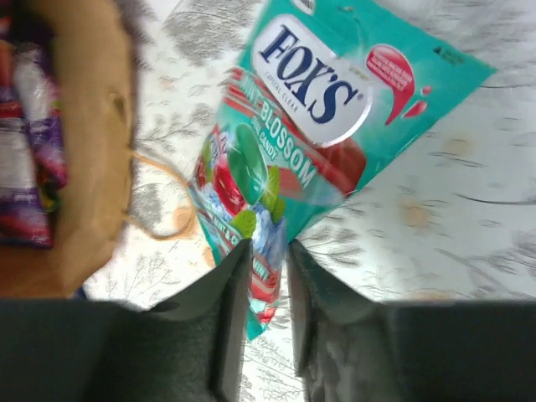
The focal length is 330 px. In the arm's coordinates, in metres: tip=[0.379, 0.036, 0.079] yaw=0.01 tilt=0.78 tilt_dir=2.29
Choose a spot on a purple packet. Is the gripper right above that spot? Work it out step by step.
Purple packet: at (23, 215)
Going straight down, the gripper lands at: (333, 204)
Offset right in the image ≈ -0.362 m
Offset up in the image ≈ -0.061 m
Image right, in the arm's axes = (cos(yaw), sin(yaw)) = (cos(0.01), sin(0.01)) = (1.000, 0.010)
Image up, in the arm's axes = (-sin(yaw), cos(yaw)) = (-0.010, 1.000)
Move = offset right × image right + offset up × image up = -0.362 × (1.000, 0.010) + (-0.061) × (-0.010, 1.000) = (-0.361, -0.065) m
New position = tip + move = (0.379, 0.036) + (-0.361, -0.065) = (0.018, -0.029) m
Length of the move = √((-0.361)² + (-0.065)²) = 0.367 m
Lined up (within 0.02 m)? 0.367 ≥ 0.02, so no
